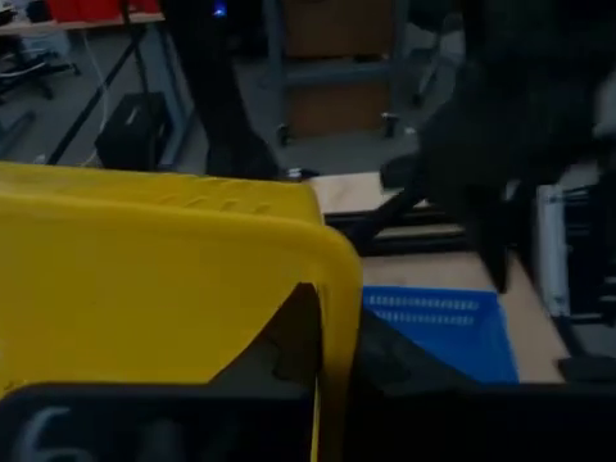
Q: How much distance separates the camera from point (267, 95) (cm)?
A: 273 cm
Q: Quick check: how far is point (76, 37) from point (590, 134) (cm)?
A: 482 cm
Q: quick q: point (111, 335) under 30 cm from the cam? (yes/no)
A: yes
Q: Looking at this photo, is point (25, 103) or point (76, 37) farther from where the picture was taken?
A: point (76, 37)
